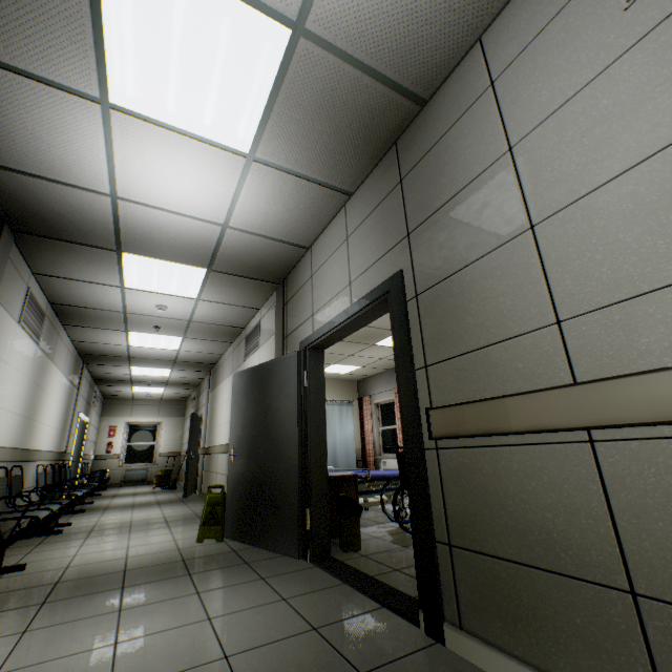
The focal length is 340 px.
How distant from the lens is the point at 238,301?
539 centimetres

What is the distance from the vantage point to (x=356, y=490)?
12.9 feet

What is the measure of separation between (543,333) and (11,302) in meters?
5.21

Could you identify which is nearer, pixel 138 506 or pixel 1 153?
pixel 1 153

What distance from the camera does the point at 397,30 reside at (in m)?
1.97

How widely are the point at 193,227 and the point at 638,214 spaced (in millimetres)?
3600

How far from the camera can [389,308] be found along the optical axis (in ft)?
8.29

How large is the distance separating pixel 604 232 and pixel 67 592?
166 inches

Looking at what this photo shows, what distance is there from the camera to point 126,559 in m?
3.48

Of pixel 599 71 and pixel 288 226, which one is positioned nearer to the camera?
pixel 599 71

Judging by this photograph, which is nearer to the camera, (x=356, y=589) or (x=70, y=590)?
(x=356, y=589)

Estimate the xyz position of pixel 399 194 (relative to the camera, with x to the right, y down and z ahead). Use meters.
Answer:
(0.49, -1.09, 2.58)

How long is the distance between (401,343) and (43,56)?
2823 millimetres

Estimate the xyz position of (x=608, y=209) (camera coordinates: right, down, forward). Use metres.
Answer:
(1.08, -0.50, 1.33)

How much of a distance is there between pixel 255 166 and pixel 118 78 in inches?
40.4

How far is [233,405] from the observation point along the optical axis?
453 cm

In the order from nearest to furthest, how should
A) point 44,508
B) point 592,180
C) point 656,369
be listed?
point 656,369 → point 592,180 → point 44,508

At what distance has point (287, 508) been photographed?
337 cm

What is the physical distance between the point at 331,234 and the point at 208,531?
379 cm

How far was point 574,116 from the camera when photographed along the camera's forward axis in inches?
58.7

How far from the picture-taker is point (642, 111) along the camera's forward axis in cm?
127

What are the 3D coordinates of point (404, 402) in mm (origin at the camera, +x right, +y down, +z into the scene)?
(453, 439, 2213)

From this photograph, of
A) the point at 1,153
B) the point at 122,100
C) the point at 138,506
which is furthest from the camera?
the point at 138,506
